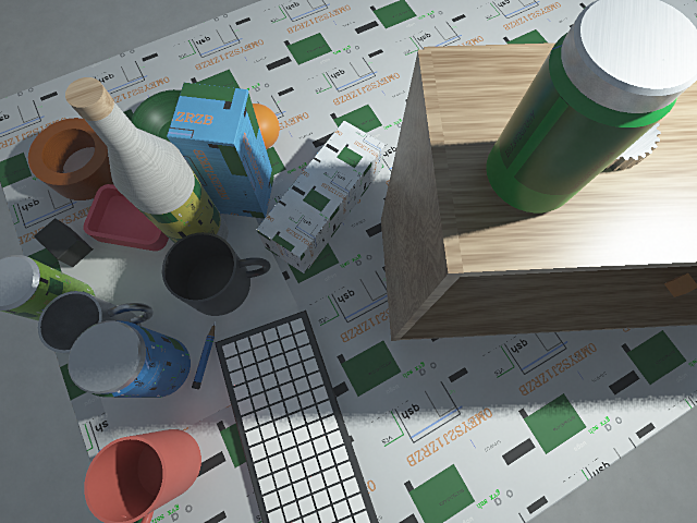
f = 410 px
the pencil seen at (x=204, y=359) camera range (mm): 552
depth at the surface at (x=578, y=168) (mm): 224
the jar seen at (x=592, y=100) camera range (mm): 187
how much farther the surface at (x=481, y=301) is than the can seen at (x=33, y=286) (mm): 117
